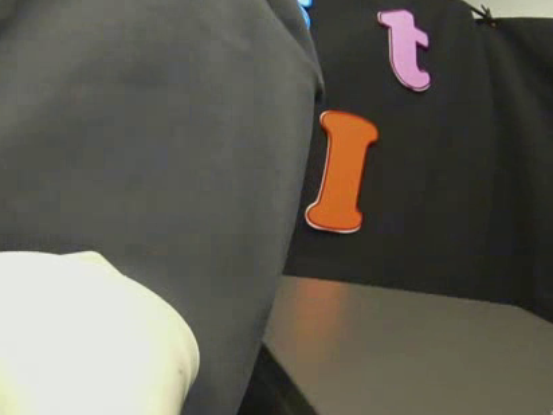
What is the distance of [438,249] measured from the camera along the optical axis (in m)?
1.34

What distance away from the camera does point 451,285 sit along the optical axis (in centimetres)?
138.4

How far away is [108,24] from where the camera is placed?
208mm

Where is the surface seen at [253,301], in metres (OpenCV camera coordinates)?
(-0.011, 0.055, 0.223)

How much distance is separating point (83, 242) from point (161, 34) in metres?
0.14

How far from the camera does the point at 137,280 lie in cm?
20.4

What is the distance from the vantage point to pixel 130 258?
0.20 m

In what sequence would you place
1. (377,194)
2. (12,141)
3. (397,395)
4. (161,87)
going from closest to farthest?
(12,141) < (161,87) < (397,395) < (377,194)

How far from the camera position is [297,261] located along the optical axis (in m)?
1.17

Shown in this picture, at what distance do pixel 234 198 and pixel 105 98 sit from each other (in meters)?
0.09

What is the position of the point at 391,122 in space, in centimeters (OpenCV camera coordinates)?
(34.9, -28.6, 123.6)

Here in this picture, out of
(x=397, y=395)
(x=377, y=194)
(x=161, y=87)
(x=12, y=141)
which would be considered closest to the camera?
(x=12, y=141)

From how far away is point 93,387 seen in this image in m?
0.10

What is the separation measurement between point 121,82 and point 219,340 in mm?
160

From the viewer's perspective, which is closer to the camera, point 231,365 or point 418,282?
point 231,365

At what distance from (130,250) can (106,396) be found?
11.3 cm

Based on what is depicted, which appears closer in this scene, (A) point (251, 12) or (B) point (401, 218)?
(A) point (251, 12)

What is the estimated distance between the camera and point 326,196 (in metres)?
1.18

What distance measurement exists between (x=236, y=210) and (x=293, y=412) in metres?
0.13

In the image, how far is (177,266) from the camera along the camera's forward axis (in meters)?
0.21

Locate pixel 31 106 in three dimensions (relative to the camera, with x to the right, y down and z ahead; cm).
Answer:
(-11.0, -6.2, 18.5)

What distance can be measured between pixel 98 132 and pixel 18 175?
46mm

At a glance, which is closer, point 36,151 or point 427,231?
point 36,151
